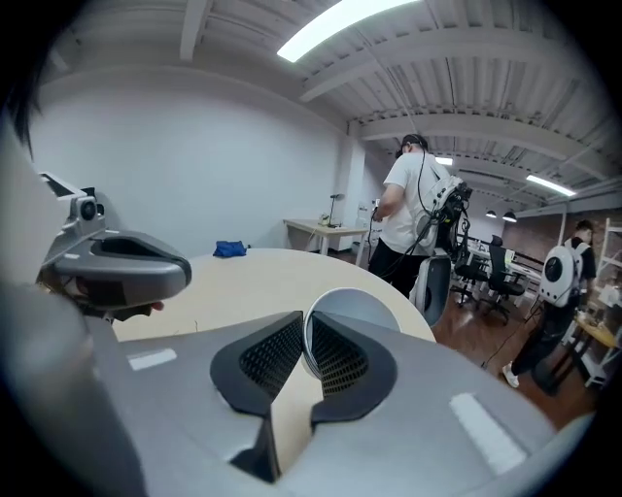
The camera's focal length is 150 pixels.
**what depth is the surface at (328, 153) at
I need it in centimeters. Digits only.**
251

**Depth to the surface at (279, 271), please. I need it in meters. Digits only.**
0.63

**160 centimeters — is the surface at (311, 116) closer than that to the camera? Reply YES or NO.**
NO

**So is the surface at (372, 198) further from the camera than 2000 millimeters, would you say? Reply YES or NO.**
YES

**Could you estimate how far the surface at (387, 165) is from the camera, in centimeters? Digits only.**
398

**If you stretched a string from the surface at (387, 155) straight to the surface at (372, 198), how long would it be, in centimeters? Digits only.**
158

